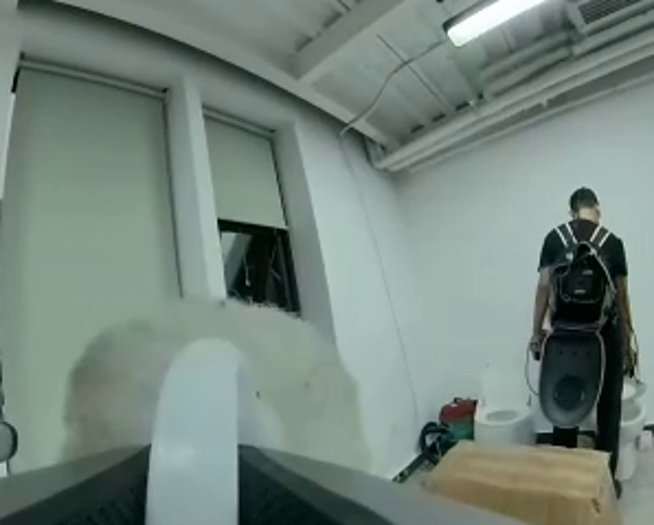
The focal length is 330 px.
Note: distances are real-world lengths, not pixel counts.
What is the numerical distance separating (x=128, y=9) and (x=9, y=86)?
719mm

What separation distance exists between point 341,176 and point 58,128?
194.2cm

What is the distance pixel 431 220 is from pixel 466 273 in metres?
0.58

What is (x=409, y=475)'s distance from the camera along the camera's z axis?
2.37 metres

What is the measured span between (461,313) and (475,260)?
466 millimetres

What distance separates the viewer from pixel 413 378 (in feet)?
8.89

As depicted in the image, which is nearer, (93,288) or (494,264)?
(93,288)

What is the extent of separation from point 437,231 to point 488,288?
0.68 m

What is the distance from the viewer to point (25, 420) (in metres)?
0.76

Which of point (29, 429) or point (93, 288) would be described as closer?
point (29, 429)

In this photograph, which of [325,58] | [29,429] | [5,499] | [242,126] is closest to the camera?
[5,499]

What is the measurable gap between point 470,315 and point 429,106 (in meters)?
1.88

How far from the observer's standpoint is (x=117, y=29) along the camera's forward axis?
1306mm

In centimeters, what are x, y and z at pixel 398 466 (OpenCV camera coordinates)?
(60.8, 146.8, 229.4)

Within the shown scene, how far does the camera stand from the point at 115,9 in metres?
1.19

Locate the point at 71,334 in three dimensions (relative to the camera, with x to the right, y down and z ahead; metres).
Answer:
(-0.952, 0.272, 0.981)

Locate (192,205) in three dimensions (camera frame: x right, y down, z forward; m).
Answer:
(-0.610, -0.278, 1.447)

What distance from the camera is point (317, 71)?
206.6cm

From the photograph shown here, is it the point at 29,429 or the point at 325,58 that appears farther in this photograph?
the point at 325,58

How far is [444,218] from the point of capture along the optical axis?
3.21 m

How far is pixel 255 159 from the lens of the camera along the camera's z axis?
2181 mm

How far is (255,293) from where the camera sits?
6.925 ft

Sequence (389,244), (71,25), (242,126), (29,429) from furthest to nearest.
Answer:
(389,244) > (242,126) > (71,25) > (29,429)
